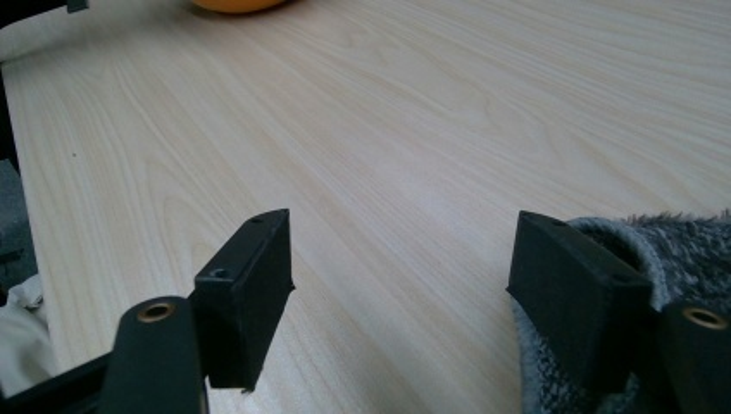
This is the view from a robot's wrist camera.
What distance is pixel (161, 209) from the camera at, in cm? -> Estimated at 20.2 centimeters.
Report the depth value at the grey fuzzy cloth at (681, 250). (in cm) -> About 11.8 centimeters.
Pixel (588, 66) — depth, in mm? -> Around 238 millimeters.
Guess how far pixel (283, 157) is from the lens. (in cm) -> Maybe 21.8 centimeters.
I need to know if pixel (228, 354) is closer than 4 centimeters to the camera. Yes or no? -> no
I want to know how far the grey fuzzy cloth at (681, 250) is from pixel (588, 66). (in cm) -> The distance is about 16.4 centimeters.
